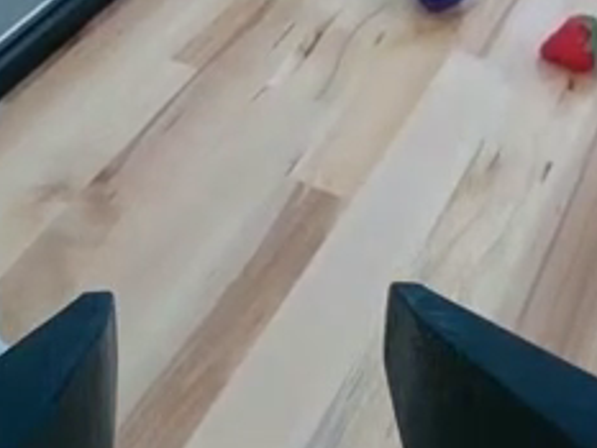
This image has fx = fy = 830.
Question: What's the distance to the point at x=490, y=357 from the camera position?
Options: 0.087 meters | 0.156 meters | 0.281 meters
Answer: 0.087 meters

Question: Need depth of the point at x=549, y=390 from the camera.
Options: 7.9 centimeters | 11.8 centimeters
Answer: 7.9 centimeters

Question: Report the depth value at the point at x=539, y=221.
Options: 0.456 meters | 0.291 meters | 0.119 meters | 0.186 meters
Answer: 0.456 meters

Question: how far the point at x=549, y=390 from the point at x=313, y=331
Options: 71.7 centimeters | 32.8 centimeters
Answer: 32.8 centimeters

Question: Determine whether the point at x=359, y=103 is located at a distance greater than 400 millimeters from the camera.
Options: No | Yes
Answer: Yes

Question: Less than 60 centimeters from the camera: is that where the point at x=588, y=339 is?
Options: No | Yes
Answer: Yes

